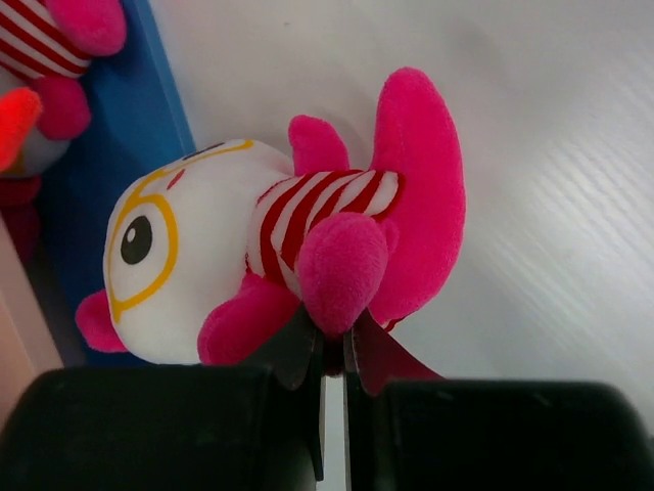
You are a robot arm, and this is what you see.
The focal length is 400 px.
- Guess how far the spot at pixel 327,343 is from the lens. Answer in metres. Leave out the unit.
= 0.092
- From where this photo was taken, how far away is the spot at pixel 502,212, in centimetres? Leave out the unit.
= 20.9
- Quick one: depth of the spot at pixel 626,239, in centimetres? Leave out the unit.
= 18.9
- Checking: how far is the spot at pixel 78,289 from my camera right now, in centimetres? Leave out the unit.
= 36.3
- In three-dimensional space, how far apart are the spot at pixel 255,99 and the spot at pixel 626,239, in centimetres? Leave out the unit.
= 21.9
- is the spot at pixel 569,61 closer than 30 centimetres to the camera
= yep
